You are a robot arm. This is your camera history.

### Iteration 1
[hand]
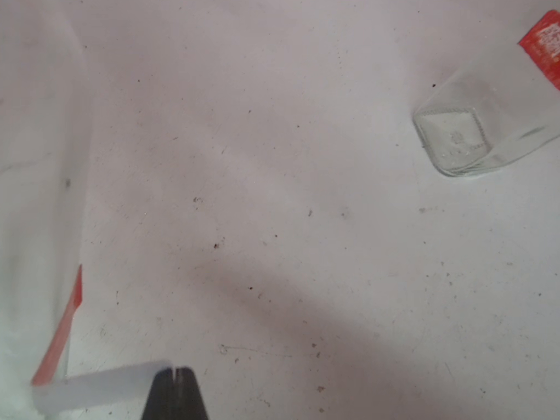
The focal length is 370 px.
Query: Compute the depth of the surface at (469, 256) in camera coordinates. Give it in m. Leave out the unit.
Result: 0.279

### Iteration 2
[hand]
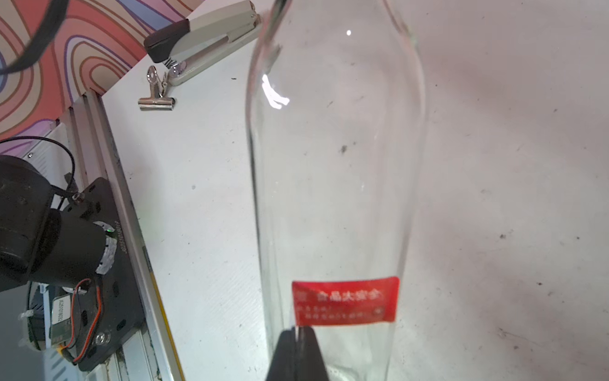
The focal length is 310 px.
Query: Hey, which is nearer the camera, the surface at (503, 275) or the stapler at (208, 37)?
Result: surface at (503, 275)
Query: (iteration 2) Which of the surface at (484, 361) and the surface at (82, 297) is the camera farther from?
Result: surface at (82, 297)
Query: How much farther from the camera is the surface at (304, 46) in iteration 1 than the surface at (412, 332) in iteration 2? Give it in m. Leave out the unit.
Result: 0.097

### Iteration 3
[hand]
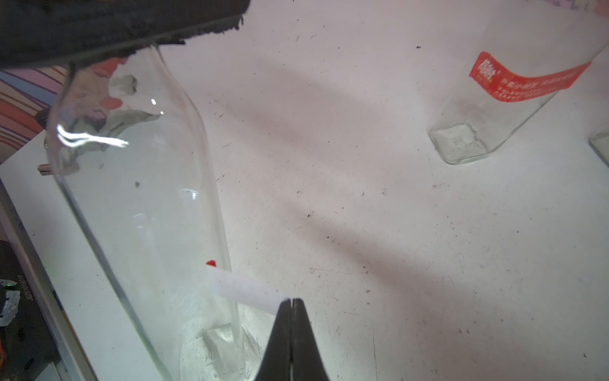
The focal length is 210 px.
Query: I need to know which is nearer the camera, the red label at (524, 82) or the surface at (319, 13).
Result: red label at (524, 82)
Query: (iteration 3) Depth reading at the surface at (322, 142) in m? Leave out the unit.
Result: 0.285

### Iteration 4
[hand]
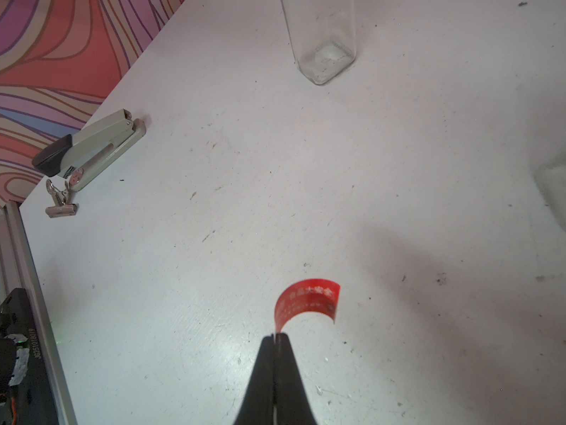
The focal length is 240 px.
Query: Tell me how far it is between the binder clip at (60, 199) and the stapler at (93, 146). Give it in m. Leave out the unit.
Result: 0.101
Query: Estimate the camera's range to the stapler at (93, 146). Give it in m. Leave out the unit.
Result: 0.334
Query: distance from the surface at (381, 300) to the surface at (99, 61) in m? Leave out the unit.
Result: 0.592

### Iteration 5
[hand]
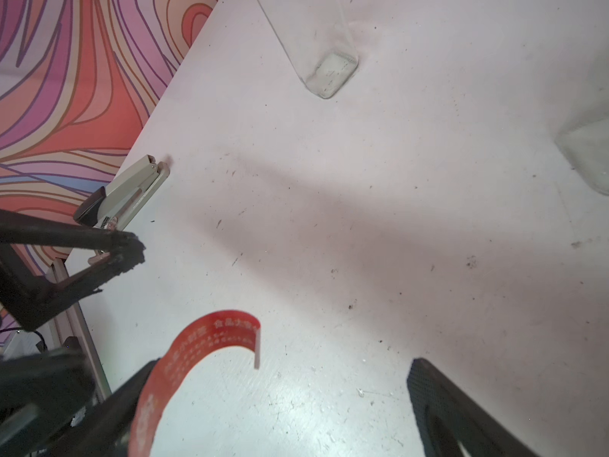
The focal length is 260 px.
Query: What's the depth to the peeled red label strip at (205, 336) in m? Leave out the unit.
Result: 0.109
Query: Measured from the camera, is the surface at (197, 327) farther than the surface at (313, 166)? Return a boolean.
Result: False
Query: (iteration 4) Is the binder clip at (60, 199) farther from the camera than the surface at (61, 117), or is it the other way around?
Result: surface at (61, 117)
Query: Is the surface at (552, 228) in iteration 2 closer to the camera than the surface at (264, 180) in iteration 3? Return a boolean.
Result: True

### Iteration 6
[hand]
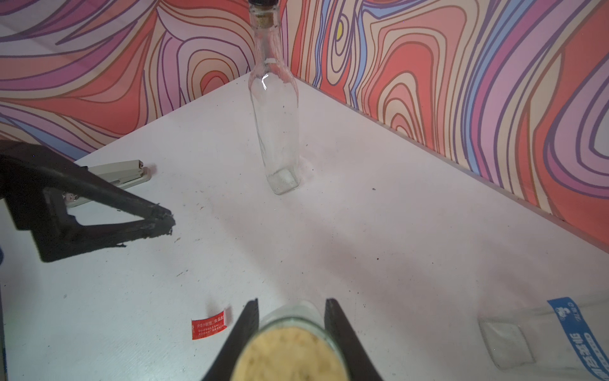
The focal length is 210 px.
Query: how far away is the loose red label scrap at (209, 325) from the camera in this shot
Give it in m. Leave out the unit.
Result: 0.288
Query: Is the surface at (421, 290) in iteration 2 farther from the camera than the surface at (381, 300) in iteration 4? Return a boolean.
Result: True
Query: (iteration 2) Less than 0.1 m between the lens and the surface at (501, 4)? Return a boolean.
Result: False
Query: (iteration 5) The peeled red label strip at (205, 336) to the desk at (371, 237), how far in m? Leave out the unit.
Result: 0.154
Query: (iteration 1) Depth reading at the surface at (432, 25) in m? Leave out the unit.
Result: 0.351
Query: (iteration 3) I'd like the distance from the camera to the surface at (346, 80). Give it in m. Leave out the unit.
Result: 0.329
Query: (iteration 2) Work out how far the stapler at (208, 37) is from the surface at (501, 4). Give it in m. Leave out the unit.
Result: 0.319
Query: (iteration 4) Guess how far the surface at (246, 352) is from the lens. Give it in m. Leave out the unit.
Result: 0.200
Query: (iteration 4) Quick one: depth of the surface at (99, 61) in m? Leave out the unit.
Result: 0.440
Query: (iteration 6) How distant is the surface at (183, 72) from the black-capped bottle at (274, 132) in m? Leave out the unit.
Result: 0.445
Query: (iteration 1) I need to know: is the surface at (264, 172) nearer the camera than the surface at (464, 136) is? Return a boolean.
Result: True
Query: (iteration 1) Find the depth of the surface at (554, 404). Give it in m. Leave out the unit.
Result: 0.261
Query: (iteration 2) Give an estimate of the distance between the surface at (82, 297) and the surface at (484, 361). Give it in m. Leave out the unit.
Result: 0.352
